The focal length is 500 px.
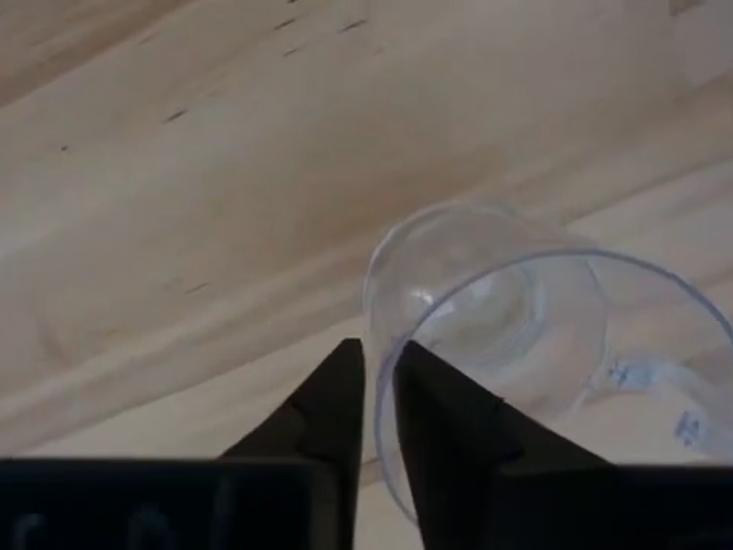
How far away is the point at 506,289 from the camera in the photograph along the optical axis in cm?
16.6

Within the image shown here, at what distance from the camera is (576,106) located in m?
0.155

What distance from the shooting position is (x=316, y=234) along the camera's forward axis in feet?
0.521

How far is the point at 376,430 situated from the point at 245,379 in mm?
49

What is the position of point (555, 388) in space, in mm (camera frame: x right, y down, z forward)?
(67, 41, 180)

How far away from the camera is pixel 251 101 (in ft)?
0.479

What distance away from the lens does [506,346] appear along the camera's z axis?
0.565 feet

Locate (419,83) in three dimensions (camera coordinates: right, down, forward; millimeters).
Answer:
(15, -57, 149)

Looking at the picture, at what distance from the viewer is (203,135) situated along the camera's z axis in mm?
147

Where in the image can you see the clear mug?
(552, 359)

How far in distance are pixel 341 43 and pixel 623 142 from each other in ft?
0.304

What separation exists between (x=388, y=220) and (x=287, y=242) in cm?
3.3

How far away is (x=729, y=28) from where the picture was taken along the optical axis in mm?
153

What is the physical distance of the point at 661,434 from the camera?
0.621ft

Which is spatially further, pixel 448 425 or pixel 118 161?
pixel 118 161

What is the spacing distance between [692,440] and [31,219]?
0.246 meters

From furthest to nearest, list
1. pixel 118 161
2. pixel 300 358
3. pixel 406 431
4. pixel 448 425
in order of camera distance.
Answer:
pixel 300 358, pixel 118 161, pixel 406 431, pixel 448 425

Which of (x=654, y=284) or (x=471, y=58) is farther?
(x=654, y=284)
